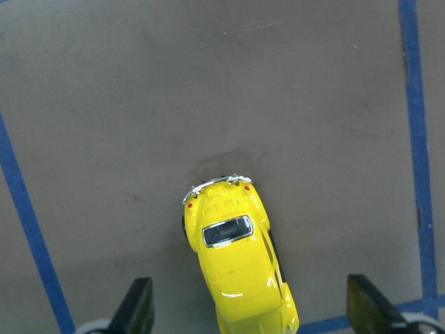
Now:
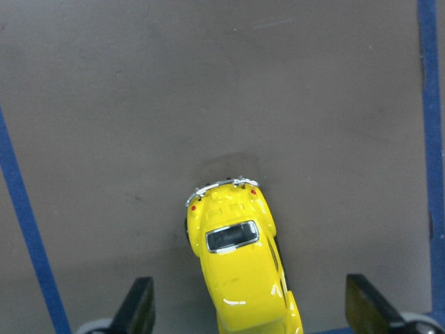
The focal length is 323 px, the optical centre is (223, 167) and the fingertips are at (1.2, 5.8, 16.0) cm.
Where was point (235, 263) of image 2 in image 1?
[231, 257]
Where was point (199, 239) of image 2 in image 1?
[197, 235]
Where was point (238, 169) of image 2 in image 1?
[232, 167]
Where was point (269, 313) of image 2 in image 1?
[265, 304]
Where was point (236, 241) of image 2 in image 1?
[232, 235]
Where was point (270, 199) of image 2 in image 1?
[264, 195]
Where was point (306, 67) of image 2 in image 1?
[294, 67]
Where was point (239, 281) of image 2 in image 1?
[235, 273]
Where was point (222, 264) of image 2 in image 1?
[219, 257]
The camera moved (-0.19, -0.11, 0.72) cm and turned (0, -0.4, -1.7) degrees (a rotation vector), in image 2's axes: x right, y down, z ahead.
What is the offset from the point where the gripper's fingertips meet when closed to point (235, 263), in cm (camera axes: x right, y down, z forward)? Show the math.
In image 1: (231, 257)
Lens distortion: small
With the camera's turn undone = (231, 257) rotated by (0, 0.4, 1.7) degrees = (231, 257)
Disparity in y = 257 − 263 = -6 px, too small to triangulate
Depth by eye ≈ 15.3 cm
Right of the camera = (x − centre x) × depth ÷ focal length = (235 − 223) × 15.3 ÷ 323 = 0.6 cm
Down from the camera = (y − centre y) × depth ÷ focal length = (263 − 167) × 15.3 ÷ 323 = 4.5 cm
Offset = (right, down, depth) − fingertips = (0.6, 4.5, 15.3) − (1.2, 5.8, 16.0) = (-0.6, -1.3, -0.7) cm
Between the fingers? maybe
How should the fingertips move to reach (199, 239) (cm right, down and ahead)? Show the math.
In image 1: (197, 235)
Lens distortion: small
With the camera's turn undone = (197, 235) rotated by (0, 0.4, 1.7) degrees = (197, 234)
Disparity in y = 234 − 239 = -5 px, too small to triangulate
Depth by eye ≈ 16.2 cm
Right of the camera = (x − centre x) × depth ÷ focal length = (199 − 223) × 16.2 ÷ 323 = -1.2 cm
Down from the camera = (y − centre y) × depth ÷ focal length = (239 − 167) × 16.2 ÷ 323 = 3.6 cm
Offset = (right, down, depth) − fingertips = (-1.2, 3.6, 16.2) − (1.2, 5.8, 16.0) = (-2.4, -2.2, 0.2) cm
Between the fingers? no
